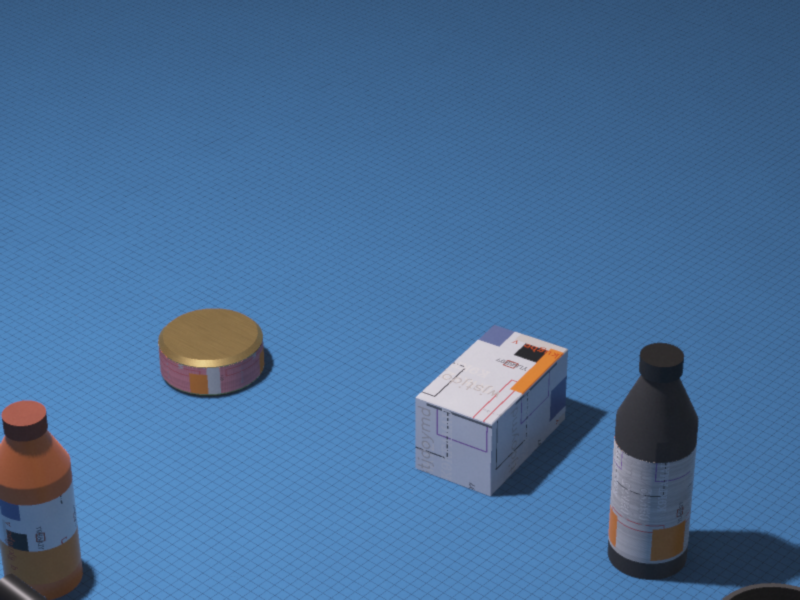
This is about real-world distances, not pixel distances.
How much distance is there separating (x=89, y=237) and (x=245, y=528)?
0.45 metres

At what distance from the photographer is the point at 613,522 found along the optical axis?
148.7 centimetres

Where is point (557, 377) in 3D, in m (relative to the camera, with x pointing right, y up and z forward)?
(0.122, -0.060, 1.619)

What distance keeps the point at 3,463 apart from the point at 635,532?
440mm

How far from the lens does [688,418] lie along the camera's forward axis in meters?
1.43

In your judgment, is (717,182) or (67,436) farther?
(717,182)

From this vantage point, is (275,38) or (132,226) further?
(275,38)

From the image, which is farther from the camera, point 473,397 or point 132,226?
point 132,226

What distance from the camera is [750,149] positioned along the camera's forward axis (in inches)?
80.18

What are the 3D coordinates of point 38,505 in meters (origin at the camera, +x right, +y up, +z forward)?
(-0.247, -0.140, 1.431)

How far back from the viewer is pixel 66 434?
1.64m

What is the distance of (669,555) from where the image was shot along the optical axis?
1482mm

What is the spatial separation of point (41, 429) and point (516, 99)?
2.783 feet

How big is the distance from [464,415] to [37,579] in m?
0.33

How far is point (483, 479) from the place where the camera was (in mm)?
1568

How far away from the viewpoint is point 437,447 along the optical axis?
1579 mm

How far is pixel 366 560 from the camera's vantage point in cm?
151.1
